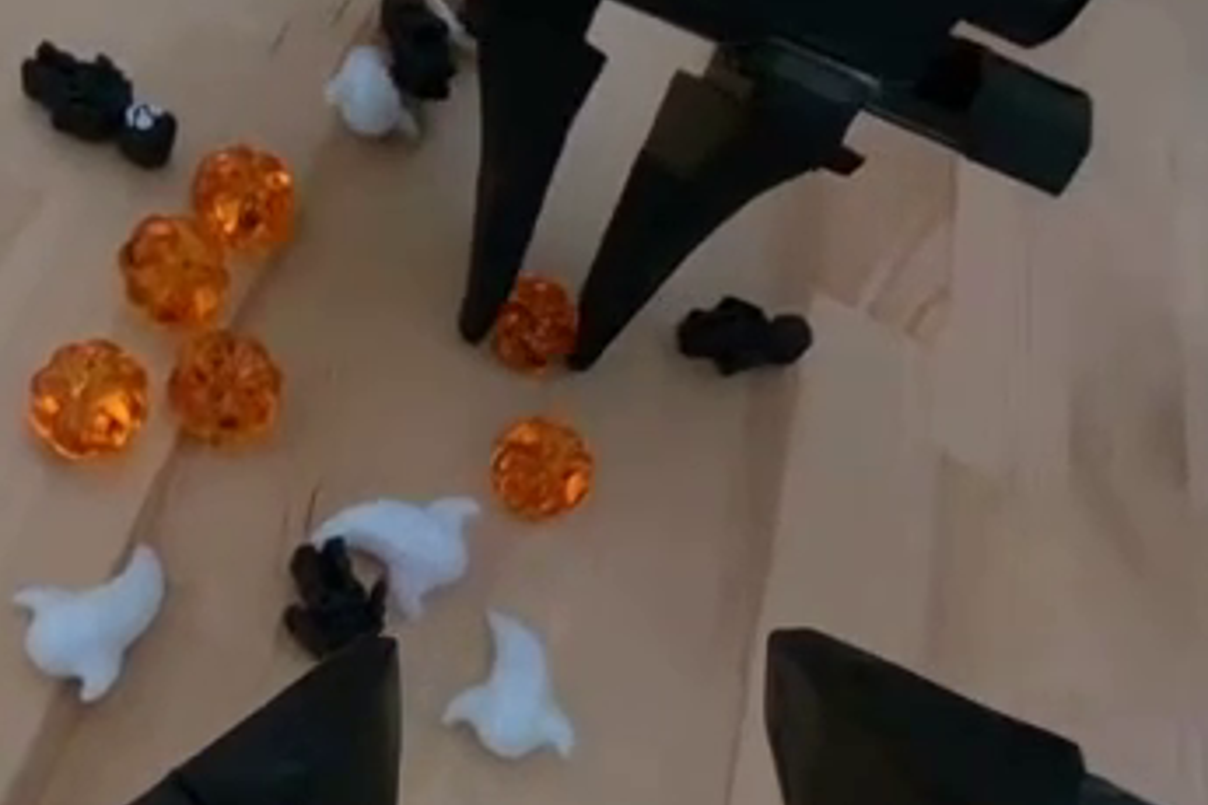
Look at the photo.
To pick up the orange pumpkin trinket at (89, 386), how wide is it across?
Answer:
22 mm.
What is the Euclidean distance between the small white ghost at (89, 621) and the orange pumpkin trinket at (89, 386)?
Answer:
47 mm.
Let me know the depth of the orange pumpkin trinket at (89, 386).
Answer:
221 mm.
What distance is the small white ghost at (89, 621) from the camera at?
Answer:
205 mm.
